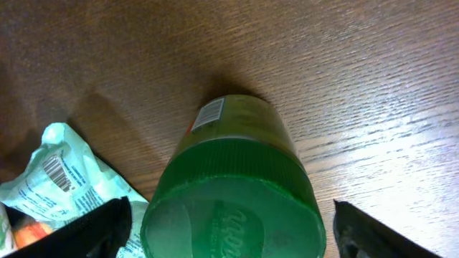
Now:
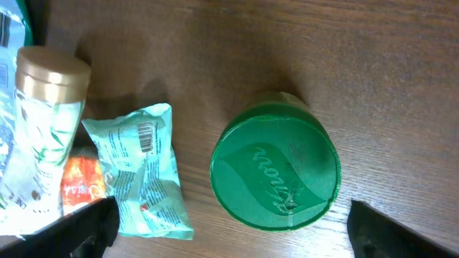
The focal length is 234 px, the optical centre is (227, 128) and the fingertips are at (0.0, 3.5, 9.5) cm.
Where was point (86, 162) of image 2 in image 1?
[33, 228]
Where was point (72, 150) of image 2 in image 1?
[16, 223]
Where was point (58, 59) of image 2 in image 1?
out of view
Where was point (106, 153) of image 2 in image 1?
[32, 212]
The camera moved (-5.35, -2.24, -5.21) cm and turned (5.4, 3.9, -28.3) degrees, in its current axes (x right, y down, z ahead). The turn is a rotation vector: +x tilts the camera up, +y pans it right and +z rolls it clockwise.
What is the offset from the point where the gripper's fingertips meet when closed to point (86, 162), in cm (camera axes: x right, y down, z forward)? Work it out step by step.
In image 1: (33, 228)
Lens distortion: small
Corrected for the turn = (33, 228) rotated by (-5.4, -3.9, 28.3) degrees = (-34, 142)
Shift in x = -34 − 86 = -120 px
Pixels from centre = -34 − 227 = -261 px
Depth = (focal length × move right − pixels from centre × move ahead) / shift = (234 × (-5.35) − (-261) × (-5.21)) / (-120) = (-1251.9 − 1359.81) / (-120) = -2611.71 / (-120) = 21.8 cm
Right of the camera ≈ -13.3 cm
Down from the camera ≈ 3.2 cm
Offset = (right, down, depth) − fingertips = (-13.3, 3.2, 21.8) − (0.0, 3.5, 9.5) = (-13.3, -0.3, 12.3) cm
Would the fingertips close on that exact spot? no
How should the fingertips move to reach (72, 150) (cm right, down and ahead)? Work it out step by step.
In image 1: (16, 223)
Lens distortion: small
Corrected for the turn = (16, 223) rotated by (-5.4, -3.9, 28.3) degrees = (-48, 128)
Shift in x = -48 − 72 = -120 px
Pixels from centre = -48 − 227 = -275 px
Depth = (focal length × move right − pixels from centre × move ahead) / shift = (234 × (-5.35) − (-275) × (-5.21)) / (-120) = (-1251.9 − 1432.75) / (-120) = -2684.65 / (-120) = 22.4 cm
Right of the camera ≈ -15.0 cm
Down from the camera ≈ 2.2 cm
Offset = (right, down, depth) − fingertips = (-15.0, 2.2, 22.4) − (0.0, 3.5, 9.5) = (-15.0, -1.3, 12.9) cm
Would the fingertips close on that exact spot? no
